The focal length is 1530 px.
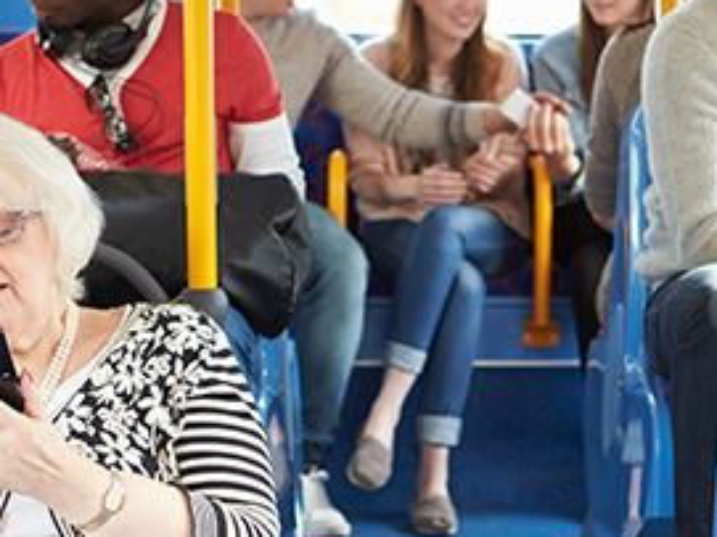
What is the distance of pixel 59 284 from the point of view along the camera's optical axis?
6.78 feet

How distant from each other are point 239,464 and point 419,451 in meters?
2.31

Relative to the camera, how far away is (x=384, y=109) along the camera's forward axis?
4272 mm

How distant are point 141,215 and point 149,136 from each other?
0.53 m

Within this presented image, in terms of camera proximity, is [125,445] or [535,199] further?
[535,199]

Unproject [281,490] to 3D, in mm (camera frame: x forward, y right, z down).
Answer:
(2851, -143, 415)

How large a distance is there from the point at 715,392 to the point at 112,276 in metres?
0.94

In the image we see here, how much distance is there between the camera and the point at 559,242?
14.2 ft

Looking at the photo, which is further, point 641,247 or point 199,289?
point 641,247

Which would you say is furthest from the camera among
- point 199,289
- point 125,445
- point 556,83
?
point 556,83

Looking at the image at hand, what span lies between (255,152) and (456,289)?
44.9 inches

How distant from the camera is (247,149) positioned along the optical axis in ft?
9.86

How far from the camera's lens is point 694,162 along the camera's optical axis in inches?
105

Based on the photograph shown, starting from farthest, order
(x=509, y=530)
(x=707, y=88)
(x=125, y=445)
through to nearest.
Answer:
(x=509, y=530) → (x=707, y=88) → (x=125, y=445)

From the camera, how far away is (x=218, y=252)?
2.42 m

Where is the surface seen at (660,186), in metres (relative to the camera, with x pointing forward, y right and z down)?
(2.71, 0.53, -0.15)

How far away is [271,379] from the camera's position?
271cm

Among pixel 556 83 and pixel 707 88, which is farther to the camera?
pixel 556 83

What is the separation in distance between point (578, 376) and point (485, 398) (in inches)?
10.7

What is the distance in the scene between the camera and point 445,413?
392 cm

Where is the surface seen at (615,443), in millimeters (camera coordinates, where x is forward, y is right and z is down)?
(3034, 512, 348)

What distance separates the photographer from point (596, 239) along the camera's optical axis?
427 centimetres

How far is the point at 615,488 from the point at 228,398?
1260 mm
